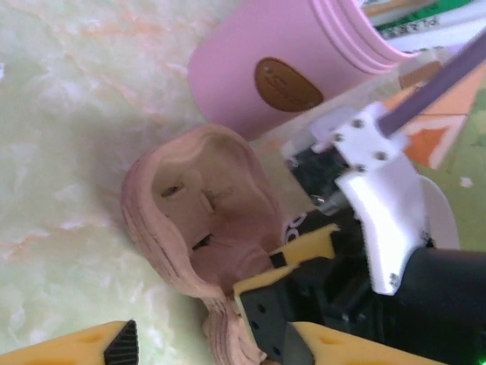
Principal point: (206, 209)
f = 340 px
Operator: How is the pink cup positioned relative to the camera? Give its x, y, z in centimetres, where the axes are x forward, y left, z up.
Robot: (23.0, -5.0, 10.3)
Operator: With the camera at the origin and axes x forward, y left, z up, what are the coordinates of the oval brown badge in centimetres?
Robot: (24.7, -5.5, 8.8)
